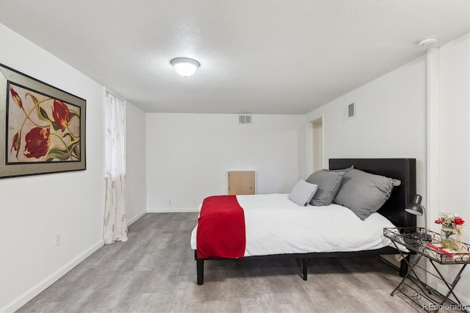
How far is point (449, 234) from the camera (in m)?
1.641
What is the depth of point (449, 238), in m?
1.641
